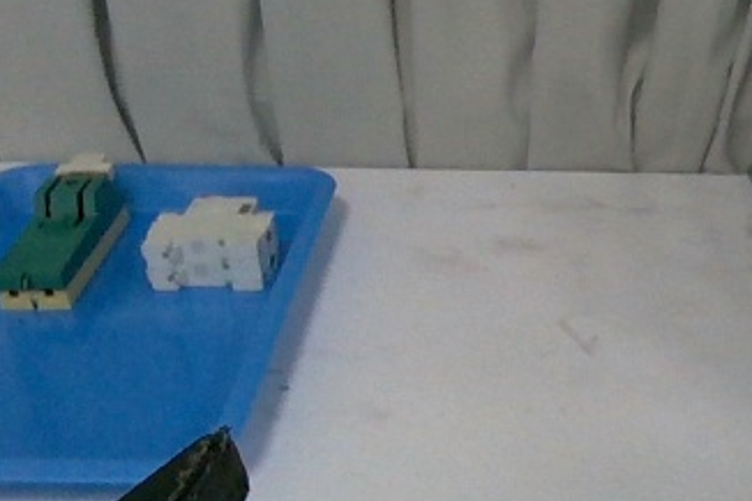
**Before grasping, the arm should get the white block at (x=213, y=245) into the image centre. Should the camera yaw right or left?**
Left.

**If the white block at (x=213, y=245) tows the green-and-cream switch behind it, which way is the pair heading in the image, right or left?**
Right.

**Suppose the picture is shown in a mirror. Does the green-and-cream switch then appear on the right?**
Yes.

